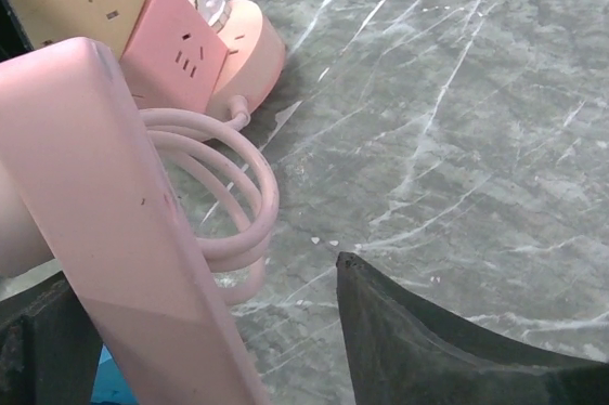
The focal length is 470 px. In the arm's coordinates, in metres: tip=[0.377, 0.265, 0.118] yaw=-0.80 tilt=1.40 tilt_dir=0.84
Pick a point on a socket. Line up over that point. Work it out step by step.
Socket: pixel (257, 51)
Going straight down, the gripper lands at: (226, 262)
Gap right in the picture ≈ -0.009 m (as if seen from straight overhead; perspective puts the point's pixel right of the landing spot)
Gap up in the picture ≈ 0.151 m
Picture right, in the arm's axes = (cos(yaw), sin(yaw)) = (cos(-0.80), sin(-0.80)) = (0.697, -0.717)
Picture up, in the arm's axes = (-sin(yaw), cos(yaw)) = (0.717, 0.697)
Move = gap right × picture right + gap up × picture up = -0.009 × (0.697, -0.717) + 0.151 × (0.717, 0.697) = (0.102, 0.112) m
New position = tip + move = (0.377, 0.265) + (0.102, 0.112) = (0.479, 0.377) m
Distance to move = √(0.102² + 0.112²) = 0.151 m
Lined up before the move (within 0.02 m)? 0.151 ≥ 0.02, so no
